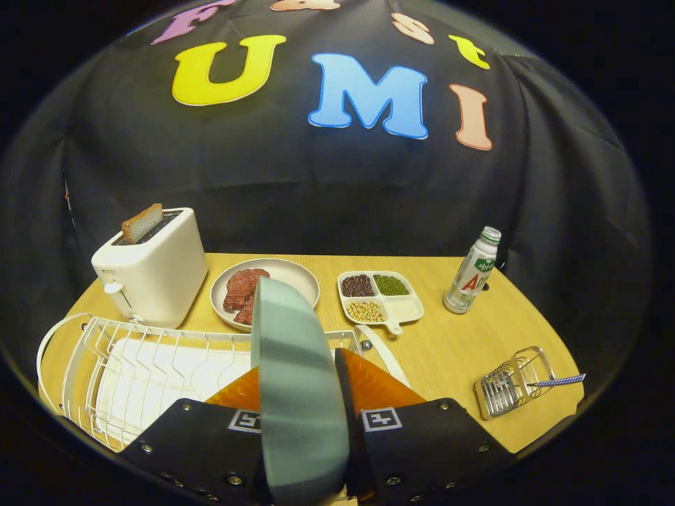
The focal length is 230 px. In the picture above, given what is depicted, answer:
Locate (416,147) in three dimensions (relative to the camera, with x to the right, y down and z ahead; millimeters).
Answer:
(245, -367, 601)

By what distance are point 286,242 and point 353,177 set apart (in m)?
0.28

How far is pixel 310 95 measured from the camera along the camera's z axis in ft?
1.52

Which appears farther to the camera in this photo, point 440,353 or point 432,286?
point 432,286

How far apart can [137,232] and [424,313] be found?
20.39 inches

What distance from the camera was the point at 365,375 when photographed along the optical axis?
10.3cm

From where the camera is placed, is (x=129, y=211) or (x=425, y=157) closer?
(x=129, y=211)

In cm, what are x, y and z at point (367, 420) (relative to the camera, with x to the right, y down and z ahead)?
(1.2, 6.7, 5.9)

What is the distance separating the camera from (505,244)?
0.80m

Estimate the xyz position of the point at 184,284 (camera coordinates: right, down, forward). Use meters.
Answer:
(-0.241, 0.056, 0.304)

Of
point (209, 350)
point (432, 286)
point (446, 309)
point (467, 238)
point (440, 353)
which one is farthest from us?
point (467, 238)

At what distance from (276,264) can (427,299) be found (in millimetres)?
324

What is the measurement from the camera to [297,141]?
52.1 centimetres

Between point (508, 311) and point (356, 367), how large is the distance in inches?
20.38

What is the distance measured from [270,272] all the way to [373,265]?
24.3 centimetres

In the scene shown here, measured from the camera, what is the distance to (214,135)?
1.463 feet

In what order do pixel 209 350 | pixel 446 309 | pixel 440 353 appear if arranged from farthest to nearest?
pixel 446 309 > pixel 440 353 > pixel 209 350

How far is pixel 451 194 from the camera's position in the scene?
691 millimetres

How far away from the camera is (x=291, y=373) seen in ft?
0.29

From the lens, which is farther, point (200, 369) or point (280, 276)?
point (280, 276)

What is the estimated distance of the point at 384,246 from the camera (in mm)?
730

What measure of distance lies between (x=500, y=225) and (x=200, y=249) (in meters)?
1.01

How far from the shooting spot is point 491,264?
1.140ft
